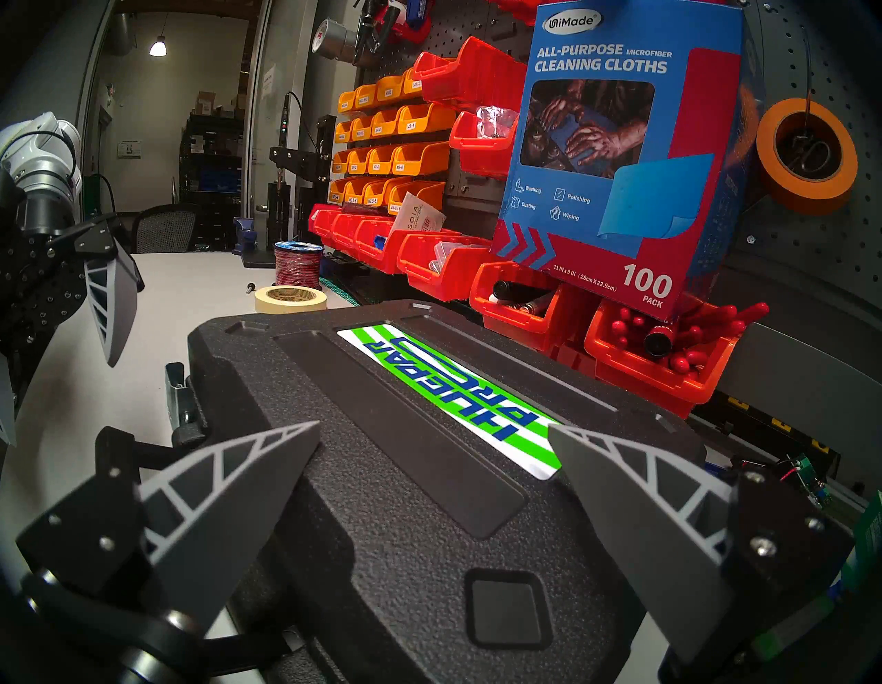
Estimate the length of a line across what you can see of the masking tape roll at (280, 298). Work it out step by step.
Physical size ~ 11.2 cm
Edges: (255, 300), (326, 298)
Size in the image = sqrt((326 - 255)**2 + (300 - 298)**2) = 71 px
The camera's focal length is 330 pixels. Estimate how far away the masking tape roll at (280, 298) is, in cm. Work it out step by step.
Distance from the camera = focal length * physical size / size in the image = 330 * 11.2 / 71 = 52.1 cm
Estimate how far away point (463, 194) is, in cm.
61.2
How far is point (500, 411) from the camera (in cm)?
14.9
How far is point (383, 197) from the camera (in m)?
0.67
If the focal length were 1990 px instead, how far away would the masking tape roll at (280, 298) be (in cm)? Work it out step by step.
Distance from the camera = focal length * physical size / size in the image = 1990 * 11.2 / 71 = 313.9 cm
